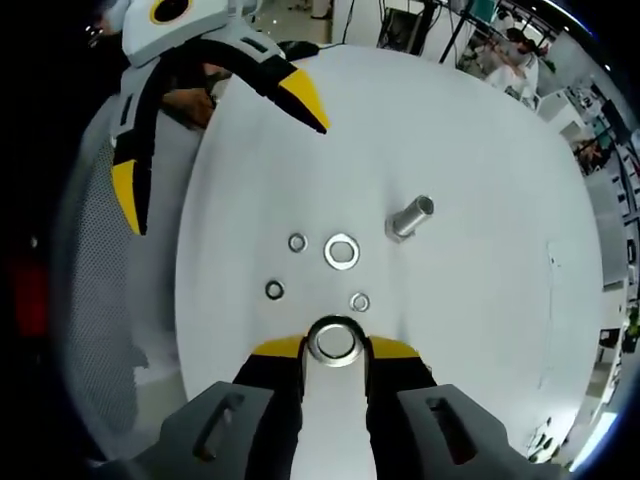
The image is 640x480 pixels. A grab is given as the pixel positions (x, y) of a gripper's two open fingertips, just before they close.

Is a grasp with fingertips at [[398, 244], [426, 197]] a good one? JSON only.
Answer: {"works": true}

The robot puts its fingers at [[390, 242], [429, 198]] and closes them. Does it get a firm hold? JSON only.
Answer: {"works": true}

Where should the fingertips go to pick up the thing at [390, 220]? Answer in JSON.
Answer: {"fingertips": [[396, 206], [424, 227]]}

